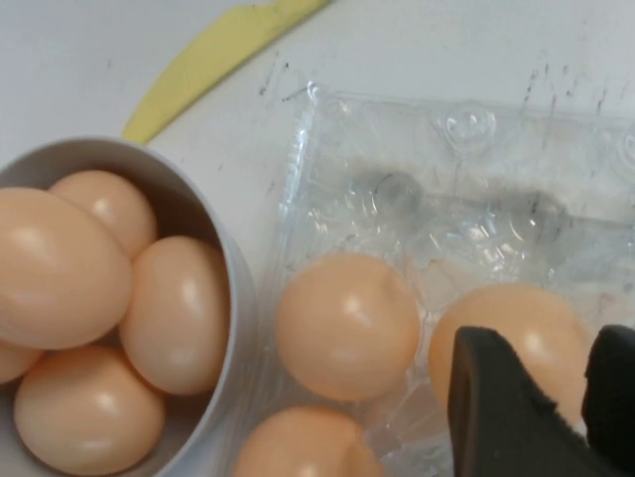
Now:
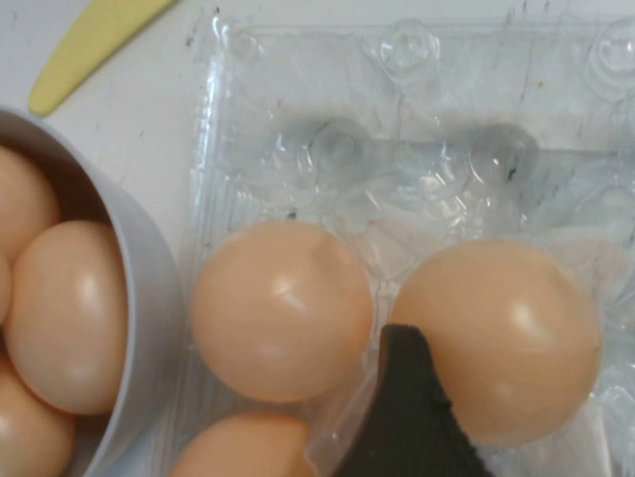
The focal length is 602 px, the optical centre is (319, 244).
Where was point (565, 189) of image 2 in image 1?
[588, 250]
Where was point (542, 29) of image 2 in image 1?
[579, 118]
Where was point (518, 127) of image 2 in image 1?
[553, 196]
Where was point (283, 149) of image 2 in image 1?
[353, 193]
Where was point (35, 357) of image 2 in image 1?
[150, 343]
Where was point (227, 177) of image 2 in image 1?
[309, 213]
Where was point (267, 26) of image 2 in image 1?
[350, 92]
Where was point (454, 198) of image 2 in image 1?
[495, 248]
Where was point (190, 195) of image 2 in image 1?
[273, 224]
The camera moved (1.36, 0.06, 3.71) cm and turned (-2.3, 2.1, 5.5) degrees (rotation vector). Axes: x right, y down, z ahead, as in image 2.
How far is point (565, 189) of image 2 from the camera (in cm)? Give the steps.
Match in image 1: (588, 250)
Lens distortion: small
With the camera's turn undone = (588, 250) rotated by (2.3, -2.1, -5.5) degrees = (560, 202)
Shift in y = 202 - 189 = 13 px
Pixels from centre = 202 - 244 = -42 px
Depth = (focal length * move down - pixels from centre * move ahead) / shift = (602 * 0.06 - (-42) * 3.71) / 13 = (36.12 - (-155.82)) / 13 = 191.94 / 13 = 14.8 cm
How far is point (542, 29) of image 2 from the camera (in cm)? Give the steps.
Match in image 1: (579, 118)
Lens distortion: small
With the camera's turn undone = (579, 118) rotated by (2.3, -2.1, -5.5) degrees = (541, 71)
Shift in y = 71 - 29 = 42 px
Pixels from centre = 71 - 244 = -173 px
Depth = (focal length * move down - pixels from centre * move ahead) / shift = (602 * 0.06 - (-173) * 3.71) / 42 = (36.12 - (-641.83)) / 42 = 677.95 / 42 = 16.1 cm
